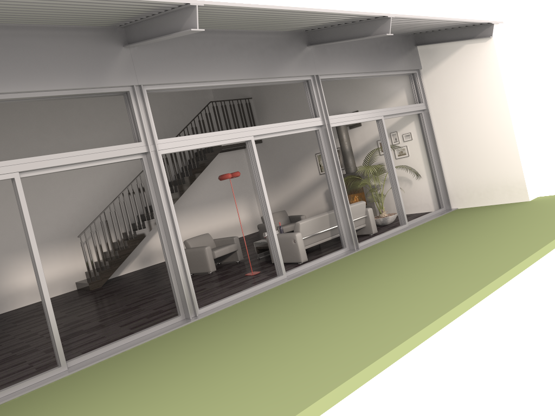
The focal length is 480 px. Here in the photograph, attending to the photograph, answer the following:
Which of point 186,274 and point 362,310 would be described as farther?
point 186,274

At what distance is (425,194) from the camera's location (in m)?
10.7

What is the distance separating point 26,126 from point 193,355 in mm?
10071

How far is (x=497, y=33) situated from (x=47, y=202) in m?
10.5

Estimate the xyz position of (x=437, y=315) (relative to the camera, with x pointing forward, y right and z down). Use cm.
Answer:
(427, 142, 112)

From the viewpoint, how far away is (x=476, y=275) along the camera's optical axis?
5161mm

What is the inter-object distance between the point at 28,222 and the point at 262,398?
3.27 m

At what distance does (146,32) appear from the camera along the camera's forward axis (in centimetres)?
567

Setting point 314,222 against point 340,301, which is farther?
point 314,222

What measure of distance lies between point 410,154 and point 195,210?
645cm

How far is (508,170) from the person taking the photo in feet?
30.4

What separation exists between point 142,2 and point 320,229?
5.13 meters

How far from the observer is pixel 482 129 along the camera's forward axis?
9486mm

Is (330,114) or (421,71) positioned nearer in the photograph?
(421,71)

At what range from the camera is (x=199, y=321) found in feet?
19.7

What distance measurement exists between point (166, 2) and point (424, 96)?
22.7ft

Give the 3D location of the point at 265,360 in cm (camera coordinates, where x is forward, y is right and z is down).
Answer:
(416, -10, 148)

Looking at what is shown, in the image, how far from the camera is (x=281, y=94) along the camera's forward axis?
13657 millimetres

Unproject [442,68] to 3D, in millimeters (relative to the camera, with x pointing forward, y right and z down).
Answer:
(9869, 3391, -2486)

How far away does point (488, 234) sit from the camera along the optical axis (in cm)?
703

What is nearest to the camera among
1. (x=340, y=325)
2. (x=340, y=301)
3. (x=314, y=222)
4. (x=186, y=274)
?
(x=340, y=325)

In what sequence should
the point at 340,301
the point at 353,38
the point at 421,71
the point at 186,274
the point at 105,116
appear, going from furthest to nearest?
the point at 105,116, the point at 421,71, the point at 353,38, the point at 186,274, the point at 340,301

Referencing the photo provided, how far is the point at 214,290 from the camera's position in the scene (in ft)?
25.3
